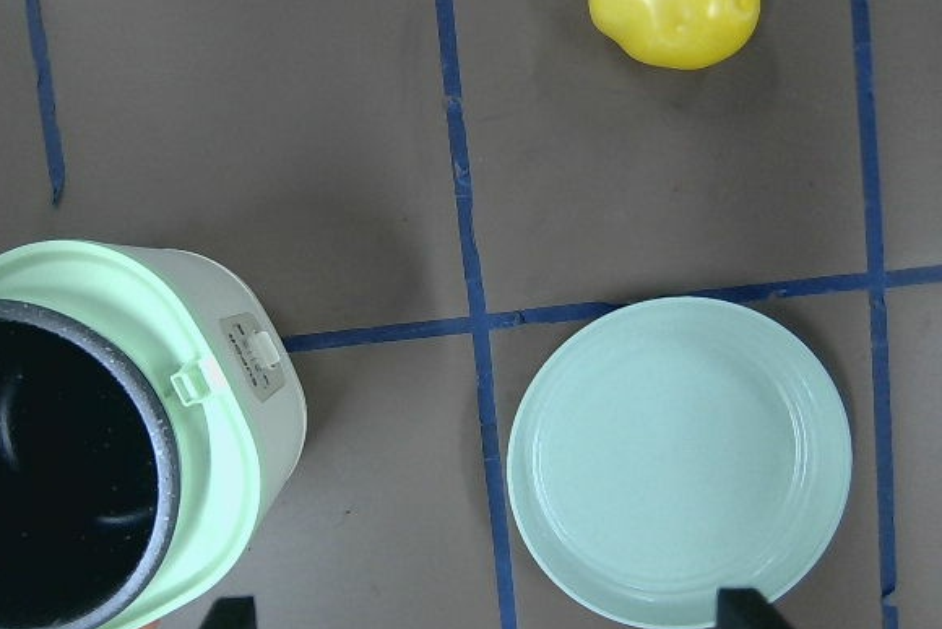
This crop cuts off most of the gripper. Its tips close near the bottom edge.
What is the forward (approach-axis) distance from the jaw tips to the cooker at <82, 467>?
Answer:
About 0.248 m.
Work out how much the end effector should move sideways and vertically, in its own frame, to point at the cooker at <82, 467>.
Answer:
Left: 0.200 m and down: 0.037 m.
